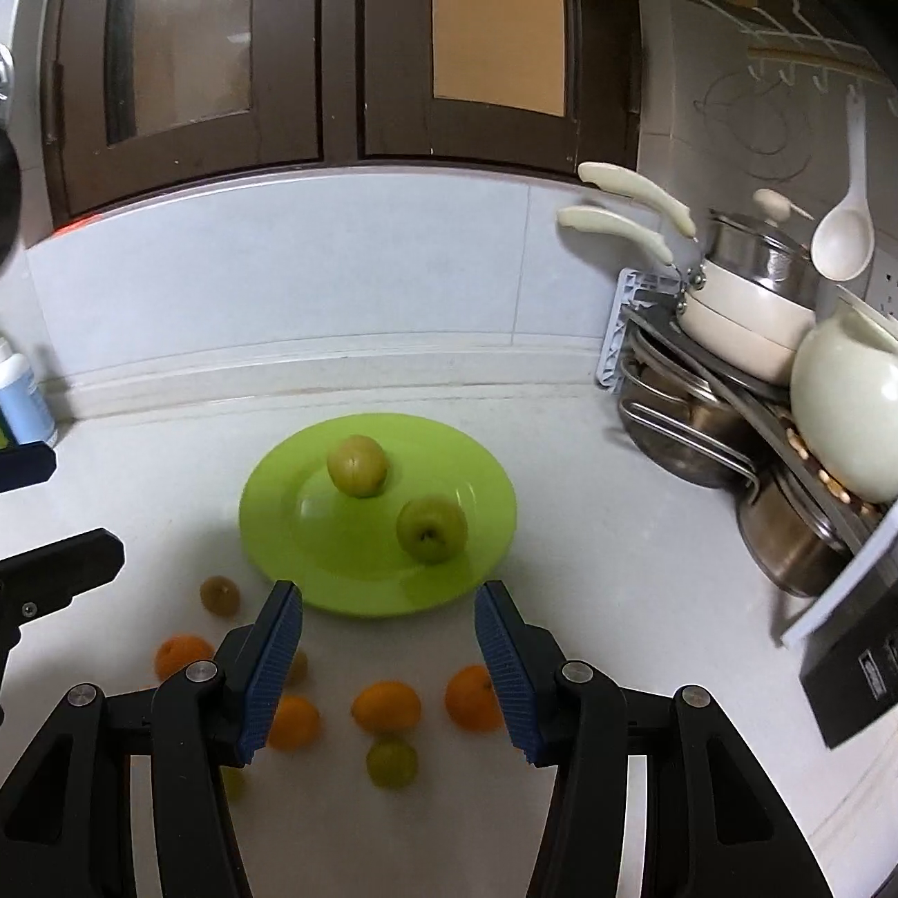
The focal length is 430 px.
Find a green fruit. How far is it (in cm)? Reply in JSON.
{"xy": [430, 522], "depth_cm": 28.4}
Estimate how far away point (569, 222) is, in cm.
36.2
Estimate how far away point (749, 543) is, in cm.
30.1
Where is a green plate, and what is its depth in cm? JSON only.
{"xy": [318, 537], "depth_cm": 32.7}
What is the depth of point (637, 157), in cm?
37.1
